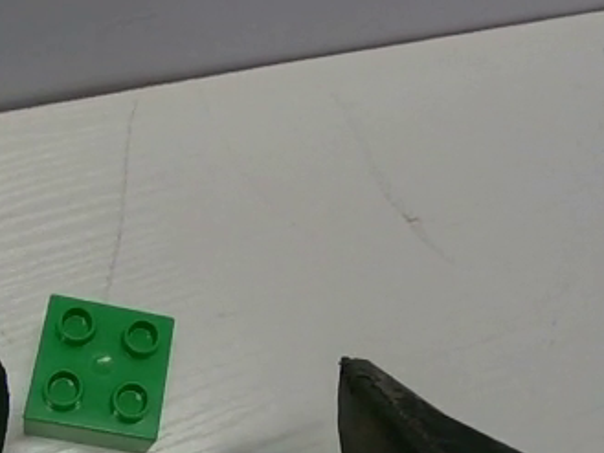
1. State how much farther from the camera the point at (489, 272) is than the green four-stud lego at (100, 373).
7.8 cm.
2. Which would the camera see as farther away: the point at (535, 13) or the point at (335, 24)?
The point at (535, 13).
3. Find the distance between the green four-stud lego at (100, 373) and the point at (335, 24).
14.3 cm.
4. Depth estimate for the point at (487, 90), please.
28.2 cm.
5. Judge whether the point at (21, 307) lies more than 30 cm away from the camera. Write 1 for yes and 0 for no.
0
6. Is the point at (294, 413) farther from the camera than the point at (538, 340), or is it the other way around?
The point at (538, 340).
